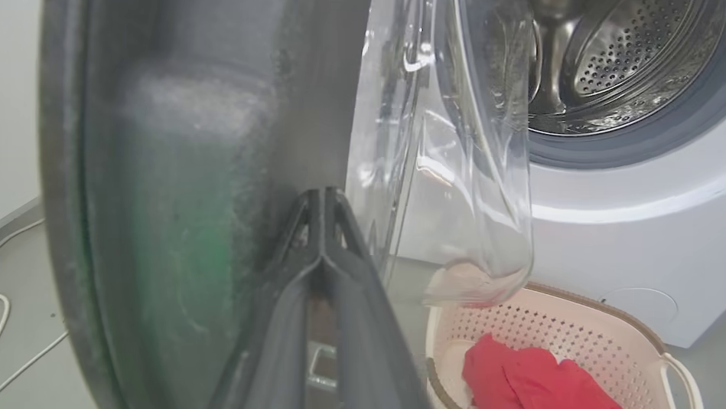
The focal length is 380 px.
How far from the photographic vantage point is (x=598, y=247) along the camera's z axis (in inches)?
23.65

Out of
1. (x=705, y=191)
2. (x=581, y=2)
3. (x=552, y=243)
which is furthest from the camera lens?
(x=581, y=2)

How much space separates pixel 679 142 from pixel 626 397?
1.174ft

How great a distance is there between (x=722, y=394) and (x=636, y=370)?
0.791ft

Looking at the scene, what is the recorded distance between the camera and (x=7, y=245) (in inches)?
32.29

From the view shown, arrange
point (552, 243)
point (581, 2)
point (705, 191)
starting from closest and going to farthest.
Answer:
point (705, 191), point (552, 243), point (581, 2)

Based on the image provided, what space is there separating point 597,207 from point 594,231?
1.47 inches

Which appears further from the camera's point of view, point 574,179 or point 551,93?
point 551,93

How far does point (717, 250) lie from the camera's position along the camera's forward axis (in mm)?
550

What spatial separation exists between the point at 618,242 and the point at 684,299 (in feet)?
0.50

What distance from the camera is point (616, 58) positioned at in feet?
2.62

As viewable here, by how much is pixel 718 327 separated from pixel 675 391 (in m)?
0.37

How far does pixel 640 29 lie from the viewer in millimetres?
755

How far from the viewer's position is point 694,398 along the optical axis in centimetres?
45.4

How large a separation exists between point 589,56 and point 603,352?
1.930ft

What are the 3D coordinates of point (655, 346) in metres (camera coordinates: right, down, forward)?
(0.389, 0.189, 0.536)

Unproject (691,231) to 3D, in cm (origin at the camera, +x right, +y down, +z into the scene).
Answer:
(45.0, 3.7, 54.4)

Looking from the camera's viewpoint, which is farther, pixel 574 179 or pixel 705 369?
pixel 705 369

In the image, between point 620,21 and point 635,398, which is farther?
point 620,21

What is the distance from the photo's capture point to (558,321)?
62.1 centimetres

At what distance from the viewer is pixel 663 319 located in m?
0.65

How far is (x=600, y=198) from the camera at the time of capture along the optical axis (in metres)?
0.57

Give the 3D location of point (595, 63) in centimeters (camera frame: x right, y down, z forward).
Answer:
(49.6, -30.1, 81.6)
